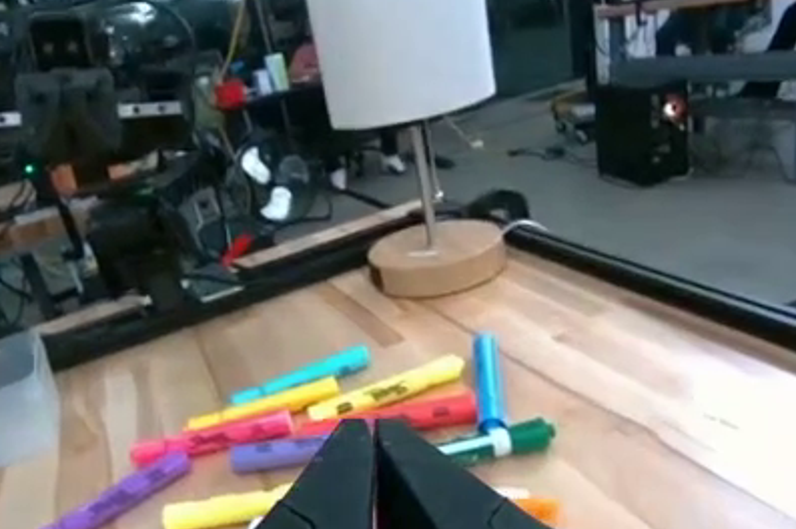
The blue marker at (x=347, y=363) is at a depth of 53.0 centimetres.
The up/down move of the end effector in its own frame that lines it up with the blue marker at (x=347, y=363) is 14.4 centimetres down.
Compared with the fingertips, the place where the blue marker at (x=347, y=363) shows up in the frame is higher.
